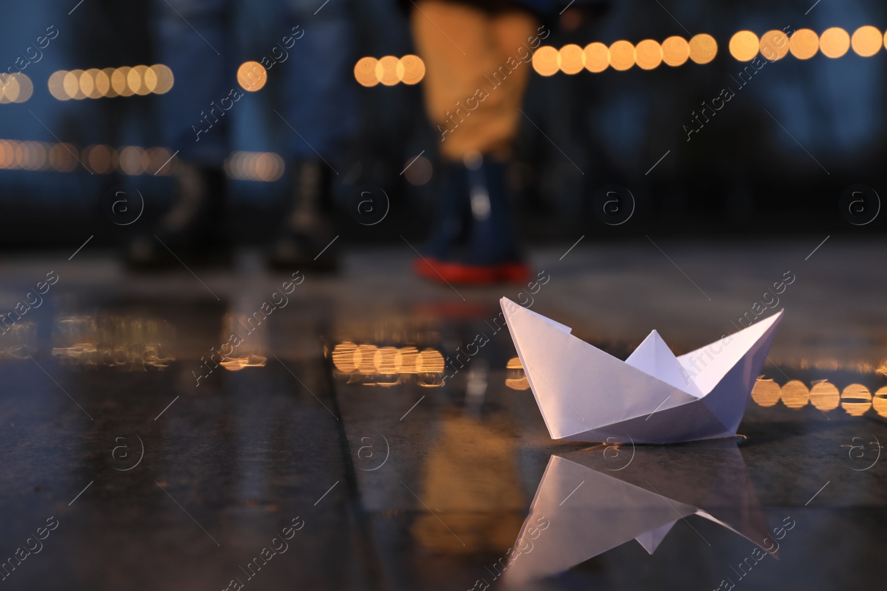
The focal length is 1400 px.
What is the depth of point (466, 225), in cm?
205.2
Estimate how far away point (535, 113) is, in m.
3.16
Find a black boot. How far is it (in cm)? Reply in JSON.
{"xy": [307, 225], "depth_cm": 212.4}
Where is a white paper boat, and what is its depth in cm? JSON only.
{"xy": [636, 382], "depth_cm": 118.3}
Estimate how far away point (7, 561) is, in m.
1.02
